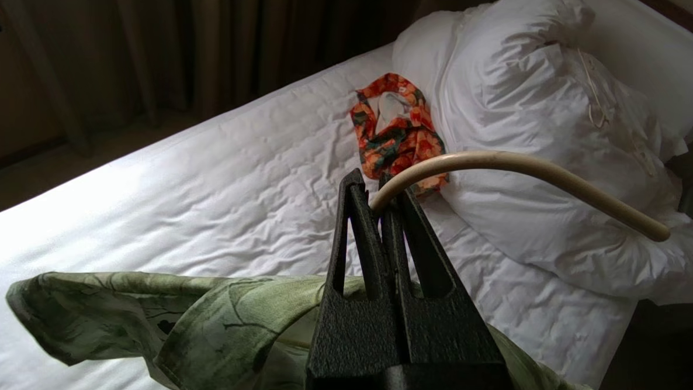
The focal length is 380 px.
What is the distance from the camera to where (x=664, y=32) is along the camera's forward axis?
1.13 metres

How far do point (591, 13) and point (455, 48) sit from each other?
1.206 ft

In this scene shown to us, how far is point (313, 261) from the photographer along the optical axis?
87.9 centimetres

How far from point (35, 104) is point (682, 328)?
2.59 metres

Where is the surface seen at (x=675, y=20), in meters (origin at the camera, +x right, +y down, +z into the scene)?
(1.003, -0.532, 1.141)

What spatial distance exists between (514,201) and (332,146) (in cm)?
51.2

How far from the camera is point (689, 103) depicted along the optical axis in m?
1.19

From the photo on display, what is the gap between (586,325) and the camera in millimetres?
949

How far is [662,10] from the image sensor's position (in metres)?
1.14

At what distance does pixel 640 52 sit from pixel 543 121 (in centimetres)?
58.8

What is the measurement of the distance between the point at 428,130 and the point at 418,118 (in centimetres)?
4.3

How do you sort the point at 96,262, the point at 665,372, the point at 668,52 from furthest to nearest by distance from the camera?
1. the point at 665,372
2. the point at 668,52
3. the point at 96,262

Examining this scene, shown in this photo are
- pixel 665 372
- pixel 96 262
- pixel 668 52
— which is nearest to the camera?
pixel 96 262

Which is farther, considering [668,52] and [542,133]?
[668,52]

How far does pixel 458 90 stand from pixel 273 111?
21.17 inches

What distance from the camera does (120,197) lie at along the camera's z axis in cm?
85.6

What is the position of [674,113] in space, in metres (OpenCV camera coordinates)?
(1.075, -0.266, 1.220)

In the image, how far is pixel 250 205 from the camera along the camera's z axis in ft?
3.03

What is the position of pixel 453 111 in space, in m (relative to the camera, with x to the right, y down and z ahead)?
(0.302, -0.234, 1.063)

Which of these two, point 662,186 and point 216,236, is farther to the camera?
point 662,186

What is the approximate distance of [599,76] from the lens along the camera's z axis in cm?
101.7

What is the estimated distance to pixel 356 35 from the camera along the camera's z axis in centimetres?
213.5

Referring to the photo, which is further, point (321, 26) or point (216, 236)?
point (321, 26)
